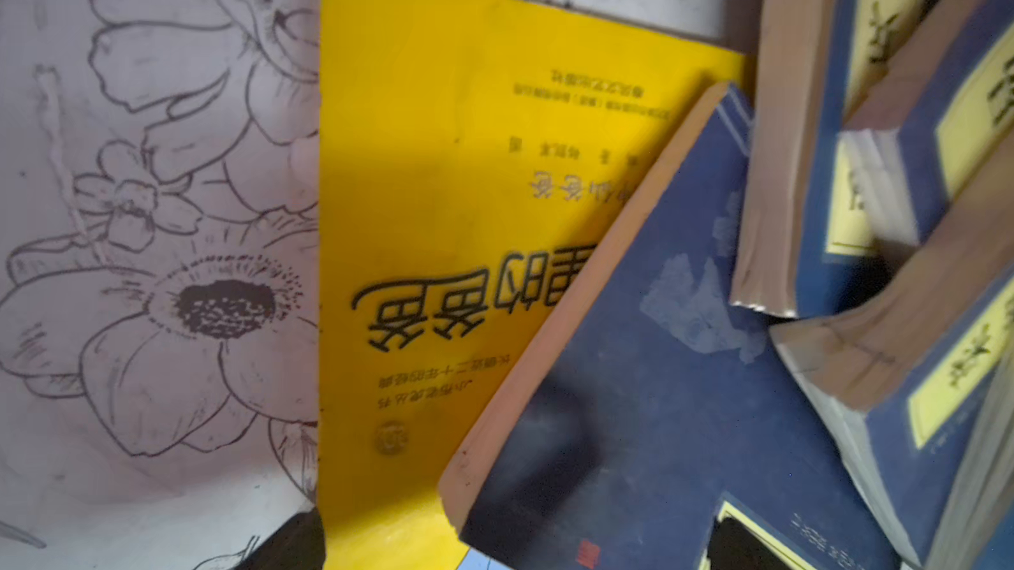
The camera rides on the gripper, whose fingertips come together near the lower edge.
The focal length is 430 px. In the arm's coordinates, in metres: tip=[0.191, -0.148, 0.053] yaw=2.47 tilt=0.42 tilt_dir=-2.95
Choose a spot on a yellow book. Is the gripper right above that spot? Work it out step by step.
Yellow book: pixel (500, 110)
Where the gripper would land: (508, 517)
Offset right in the picture ≈ 0.004 m
Offset up in the picture ≈ 0.091 m
Picture right, in the arm's axes = (cos(yaw), sin(yaw)) = (cos(2.47), sin(2.47)) = (-0.783, 0.622)
Picture up, in the arm's axes = (-sin(yaw), cos(yaw)) = (-0.622, -0.783)
Move = offset right × picture right + offset up × picture up = 0.004 × (-0.783, 0.622) + 0.091 × (-0.622, -0.783) = (-0.060, -0.069) m
Target = tip + move = (0.191, -0.148) + (-0.060, -0.069) = (0.131, -0.217) m
Length of the move = √((-0.060)² + (-0.069)²) = 0.091 m
Lined up (within 0.02 m)? 0.091 ≥ 0.02, so no
